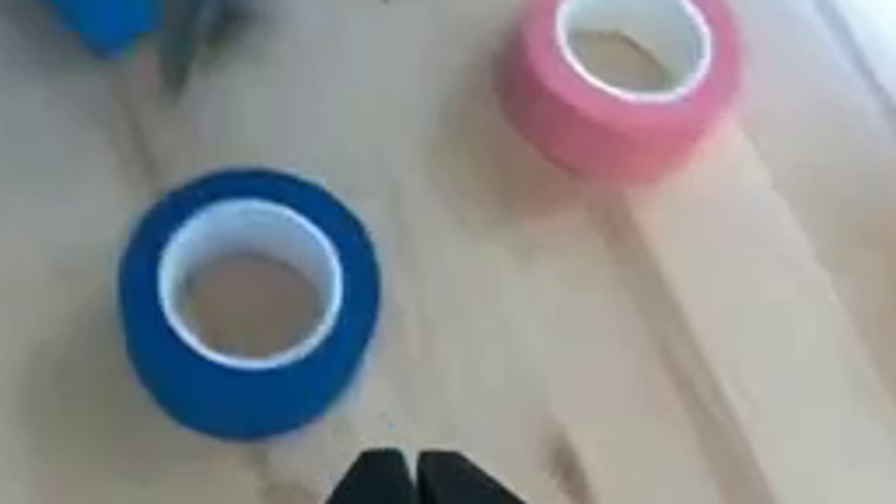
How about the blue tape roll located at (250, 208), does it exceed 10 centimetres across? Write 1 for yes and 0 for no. 0
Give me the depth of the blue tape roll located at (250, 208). ~26.9 centimetres
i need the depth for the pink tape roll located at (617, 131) ~29.2 centimetres
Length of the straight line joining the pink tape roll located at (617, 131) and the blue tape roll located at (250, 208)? ~9.8 centimetres
